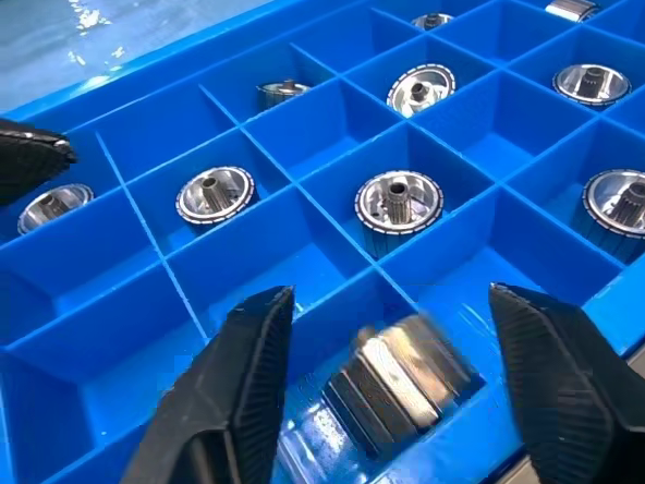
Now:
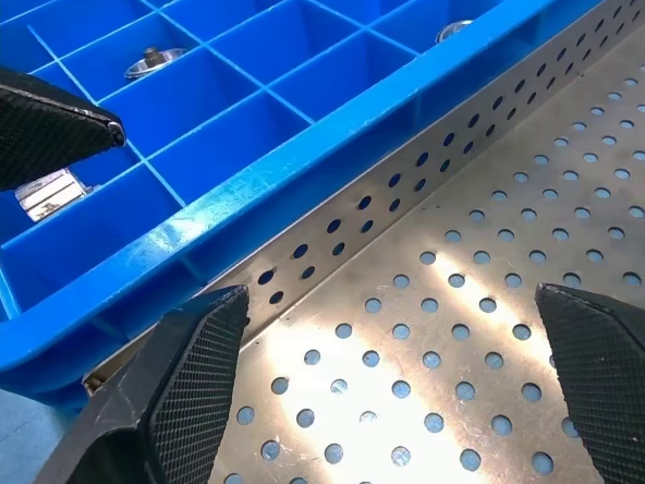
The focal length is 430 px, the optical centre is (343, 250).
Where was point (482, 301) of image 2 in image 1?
out of view
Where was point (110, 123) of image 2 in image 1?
on the gripper
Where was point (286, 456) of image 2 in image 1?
out of view
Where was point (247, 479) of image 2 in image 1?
out of view
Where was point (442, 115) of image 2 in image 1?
hidden
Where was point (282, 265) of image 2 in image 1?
out of view
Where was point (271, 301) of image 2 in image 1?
out of view
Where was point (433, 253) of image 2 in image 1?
out of view
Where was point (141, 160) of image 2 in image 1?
hidden
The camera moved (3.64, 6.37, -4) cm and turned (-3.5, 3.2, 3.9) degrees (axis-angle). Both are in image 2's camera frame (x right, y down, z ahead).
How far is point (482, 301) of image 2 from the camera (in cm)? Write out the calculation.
Same point in image 1: out of view, so can't triangulate
Estimated depth ≈ 18.0 cm
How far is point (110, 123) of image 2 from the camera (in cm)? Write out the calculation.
Same point in image 1: it moves with the camera, so can't triangulate
Estimated depth ≈ 9.5 cm
